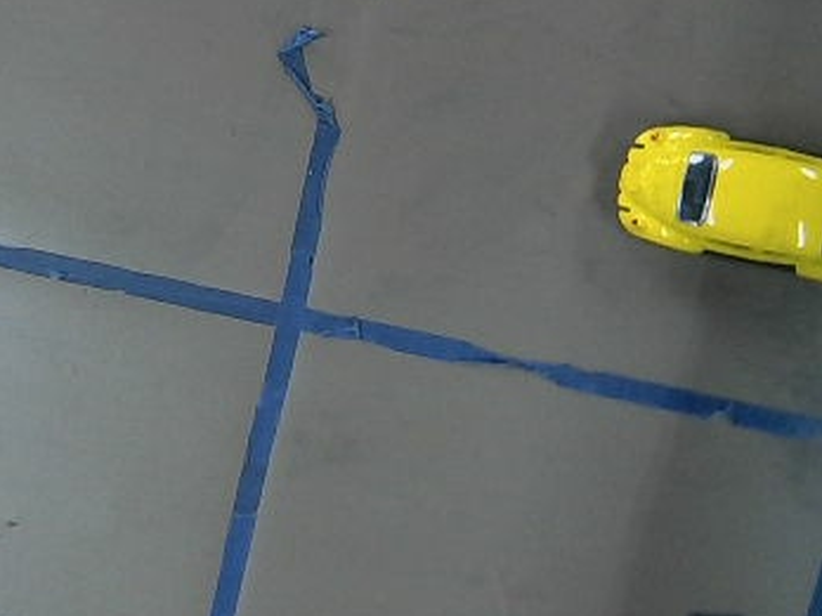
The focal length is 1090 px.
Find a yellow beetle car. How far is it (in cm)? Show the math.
Pixel: (700, 189)
Endpoints: (750, 258), (771, 147)
Size in pixels = sqrt((771 - 750)^2 + (258 - 147)^2) = 113 px
Real size ≈ 4.2 cm
Distance = focal length * real size / size in pixels = 1090 * 4.2 / 113 = 40.5 cm
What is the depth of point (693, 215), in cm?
40.2
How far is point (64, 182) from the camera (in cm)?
44.1
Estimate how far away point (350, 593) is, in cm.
45.3
